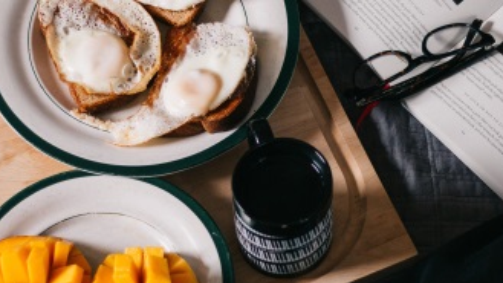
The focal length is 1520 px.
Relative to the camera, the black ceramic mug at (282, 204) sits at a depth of 1.2m.
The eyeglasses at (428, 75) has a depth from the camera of 1.3m.
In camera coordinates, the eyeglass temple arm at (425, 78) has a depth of 1.3m.
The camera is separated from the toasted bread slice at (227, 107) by 1.3m.
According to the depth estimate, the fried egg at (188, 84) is 1.3m from the camera.
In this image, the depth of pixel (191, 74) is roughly 1.3m.
